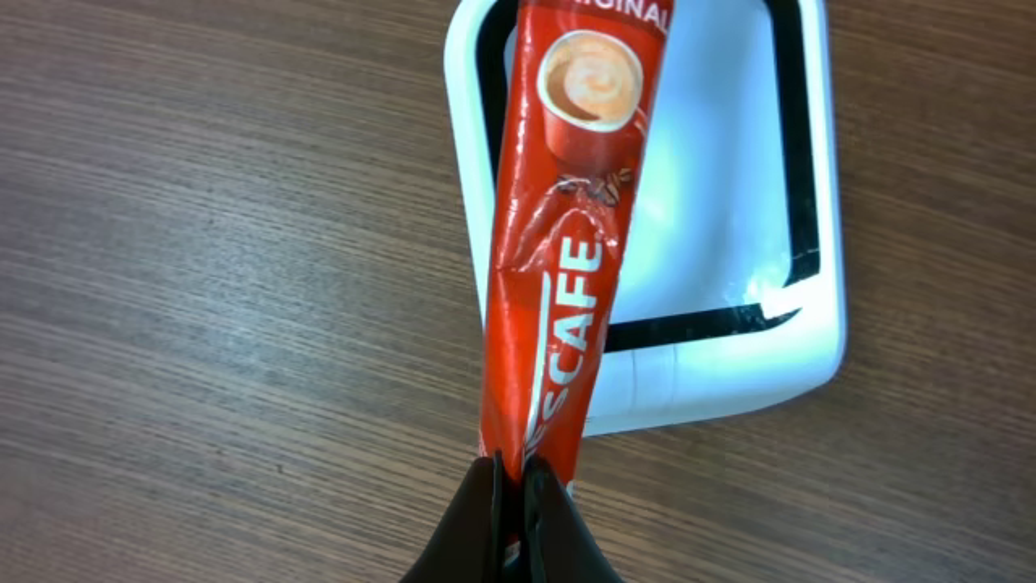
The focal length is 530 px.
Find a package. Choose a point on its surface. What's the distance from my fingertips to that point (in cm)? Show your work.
Where the fingertips would meet: pixel (511, 483), depth ≈ 9.5 cm
Package: pixel (591, 41), depth ≈ 7.9 cm
Forward = object depth - fingertip depth = 7.9 - 9.5 = -1.6 cm
Right of the fingertips ≈ 1.2 cm
Down from the fingertips ≈ -7.3 cm
Straight-line distance = √(forward² + right² + down²) = √((-1.6)² + 1.2² + (-7.3)²) = 7.6 cm
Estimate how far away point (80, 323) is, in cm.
20.0
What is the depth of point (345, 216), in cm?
20.3
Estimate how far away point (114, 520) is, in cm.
18.4
